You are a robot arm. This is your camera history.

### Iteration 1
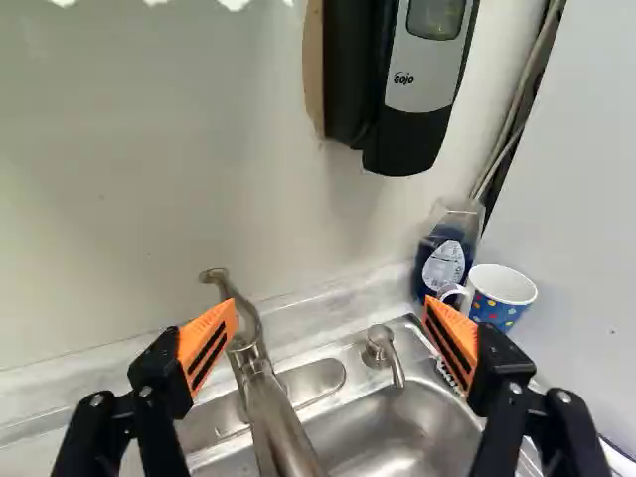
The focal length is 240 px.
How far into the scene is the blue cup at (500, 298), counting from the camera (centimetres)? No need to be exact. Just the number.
34
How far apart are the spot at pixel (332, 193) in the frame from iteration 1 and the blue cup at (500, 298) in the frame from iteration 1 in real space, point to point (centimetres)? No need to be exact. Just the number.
29

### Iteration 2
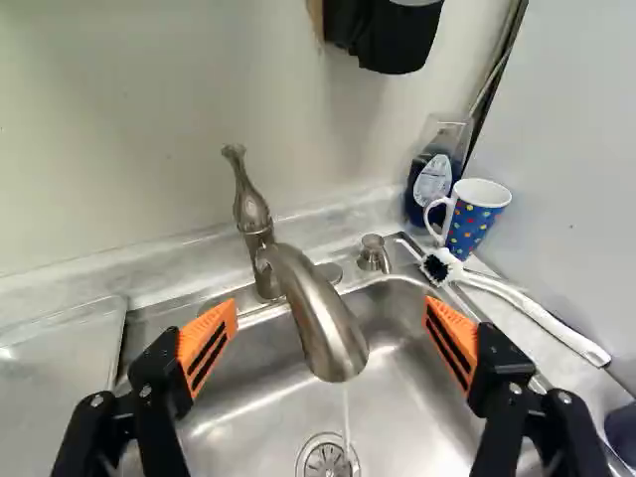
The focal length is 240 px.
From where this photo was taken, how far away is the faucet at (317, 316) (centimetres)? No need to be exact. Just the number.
18

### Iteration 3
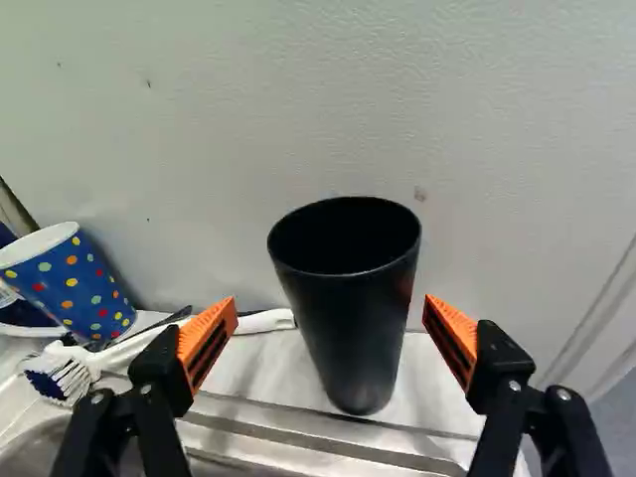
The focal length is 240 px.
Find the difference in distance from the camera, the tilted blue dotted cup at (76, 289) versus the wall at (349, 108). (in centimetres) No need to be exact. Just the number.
10
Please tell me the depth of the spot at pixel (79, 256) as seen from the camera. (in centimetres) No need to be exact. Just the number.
26
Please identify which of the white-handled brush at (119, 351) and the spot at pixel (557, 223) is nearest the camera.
spot at pixel (557, 223)

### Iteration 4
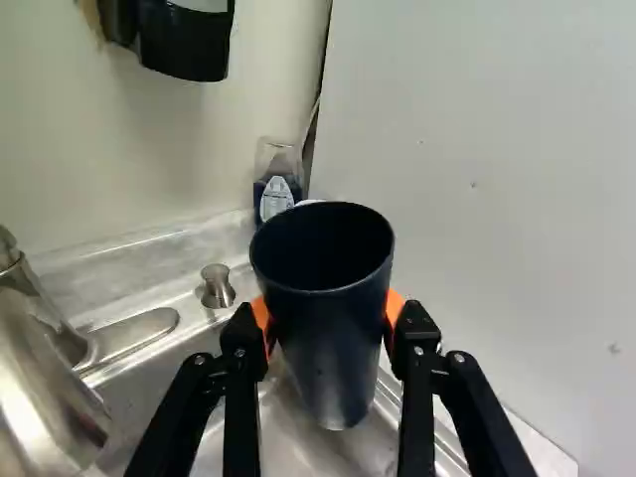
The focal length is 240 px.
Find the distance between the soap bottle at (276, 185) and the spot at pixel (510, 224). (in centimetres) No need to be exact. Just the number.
34
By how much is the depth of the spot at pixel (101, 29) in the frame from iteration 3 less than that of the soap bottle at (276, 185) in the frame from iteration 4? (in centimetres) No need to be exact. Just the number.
25
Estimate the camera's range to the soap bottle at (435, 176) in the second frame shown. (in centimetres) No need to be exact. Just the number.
43

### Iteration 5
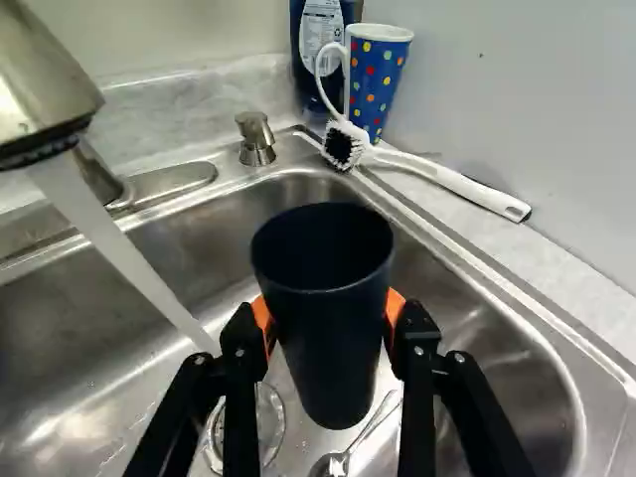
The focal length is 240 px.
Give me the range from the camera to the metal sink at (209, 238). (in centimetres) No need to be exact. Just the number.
33
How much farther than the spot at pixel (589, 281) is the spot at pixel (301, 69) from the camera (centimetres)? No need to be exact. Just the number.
11
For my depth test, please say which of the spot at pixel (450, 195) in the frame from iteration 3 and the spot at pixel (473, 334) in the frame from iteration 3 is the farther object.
spot at pixel (450, 195) in the frame from iteration 3
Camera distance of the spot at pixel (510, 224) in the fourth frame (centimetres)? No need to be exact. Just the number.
27
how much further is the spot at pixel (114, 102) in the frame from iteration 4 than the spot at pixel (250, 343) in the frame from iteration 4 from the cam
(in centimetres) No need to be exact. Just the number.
16
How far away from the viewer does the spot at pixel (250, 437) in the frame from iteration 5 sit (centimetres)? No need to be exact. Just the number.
9
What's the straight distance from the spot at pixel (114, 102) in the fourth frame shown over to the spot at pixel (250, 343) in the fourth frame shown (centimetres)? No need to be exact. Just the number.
35
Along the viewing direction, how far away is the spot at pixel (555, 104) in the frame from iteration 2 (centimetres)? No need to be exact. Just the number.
31
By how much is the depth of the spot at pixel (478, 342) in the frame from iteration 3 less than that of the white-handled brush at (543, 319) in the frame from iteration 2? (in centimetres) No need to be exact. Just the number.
25
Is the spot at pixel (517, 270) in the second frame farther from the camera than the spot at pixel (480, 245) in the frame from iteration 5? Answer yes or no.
yes
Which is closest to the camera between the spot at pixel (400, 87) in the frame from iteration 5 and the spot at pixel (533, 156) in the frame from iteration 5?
spot at pixel (533, 156) in the frame from iteration 5
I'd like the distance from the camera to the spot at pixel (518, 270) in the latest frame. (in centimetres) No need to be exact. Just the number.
26
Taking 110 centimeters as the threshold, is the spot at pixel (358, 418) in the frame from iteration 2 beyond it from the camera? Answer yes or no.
no
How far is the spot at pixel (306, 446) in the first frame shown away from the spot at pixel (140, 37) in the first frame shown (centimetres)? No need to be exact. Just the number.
34
